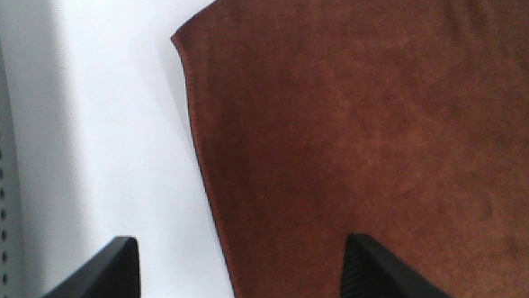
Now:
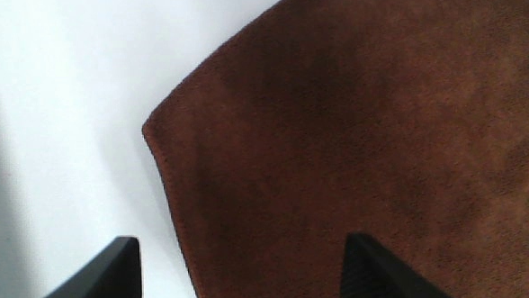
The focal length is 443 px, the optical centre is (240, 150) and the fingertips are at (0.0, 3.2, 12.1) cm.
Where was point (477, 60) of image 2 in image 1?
[408, 22]
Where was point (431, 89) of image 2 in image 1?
[377, 38]
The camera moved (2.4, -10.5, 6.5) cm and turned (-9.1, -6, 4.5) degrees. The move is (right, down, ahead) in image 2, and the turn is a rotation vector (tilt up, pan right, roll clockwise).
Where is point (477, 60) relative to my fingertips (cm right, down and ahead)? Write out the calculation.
Same point in image 1: (408, 22)
Lens distortion: small
Corrected for the turn = (408, 22) rotated by (9.1, 6, -4.5) degrees = (462, -84)
Disparity in y = -84 - 60 = -144 px
Pixels from centre = -84 - 150 = -234 px
Depth = (focal length × move down - pixels from centre × move ahead) / disparity = (443 × (-10.5) - (-234) × 6.5) / (-144) = (-4651.5 - (-1521)) / (-144) = -3130.5 / (-144) = 21.7 cm
Right of the camera ≈ 11.5 cm
Down from the camera ≈ -4.3 cm
Offset = (right, down, depth) - fingertips = (11.5, -4.3, 21.7) - (0.0, 3.2, 12.1) = (11.5, -7.5, 9.6) cm
Between the fingers? no
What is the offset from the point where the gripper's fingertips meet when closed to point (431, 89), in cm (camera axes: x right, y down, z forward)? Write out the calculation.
Same point in image 1: (377, 38)
Lens distortion: small
Corrected for the turn = (377, 38) rotated by (9.1, 6, -4.5) degrees = (426, -61)
Disparity in y = -61 - 89 = -150 px
Pixels from centre = -61 - 150 = -211 px
Depth = (focal length × move down - pixels from centre × move ahead) / disparity = (443 × (-10.5) - (-211) × 6.5) / (-150) = (-4651.5 - (-1371.5)) / (-150) = -3280 / (-150) = 21.9 cm
Right of the camera = (x - centre x) × depth / focal length = (431 - 240) × 21.9 / 443 = 9.4 cm
Down from the camera = (y - centre y) × depth / focal length = (89 - 150) × 21.9 / 443 = -3.0 cm
Offset = (right, down, depth) - fingertips = (9.4, -3.0, 21.9) - (0.0, 3.2, 12.1) = (9.4, -6.2, 9.8) cm
Between the fingers? no
